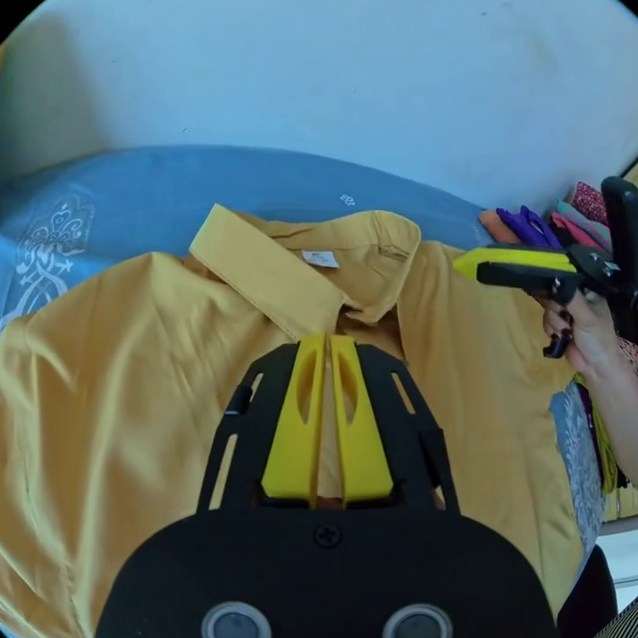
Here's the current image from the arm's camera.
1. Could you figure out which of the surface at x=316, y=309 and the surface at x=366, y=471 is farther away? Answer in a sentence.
Depth comparison of the surface at x=316, y=309 and the surface at x=366, y=471: the farther is the surface at x=316, y=309.
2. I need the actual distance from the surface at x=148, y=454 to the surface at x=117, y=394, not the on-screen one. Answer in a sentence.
The distance separating the surface at x=148, y=454 and the surface at x=117, y=394 is roughly 5.7cm.
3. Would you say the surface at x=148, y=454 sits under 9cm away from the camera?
No.
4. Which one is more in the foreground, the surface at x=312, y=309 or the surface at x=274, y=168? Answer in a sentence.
Of the surface at x=312, y=309 and the surface at x=274, y=168, the camera is closer to the surface at x=312, y=309.
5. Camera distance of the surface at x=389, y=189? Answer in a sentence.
In camera coordinates, the surface at x=389, y=189 has a depth of 51.3cm.
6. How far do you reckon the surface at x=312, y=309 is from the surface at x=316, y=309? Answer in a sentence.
The distance from the surface at x=312, y=309 to the surface at x=316, y=309 is 0.4cm.
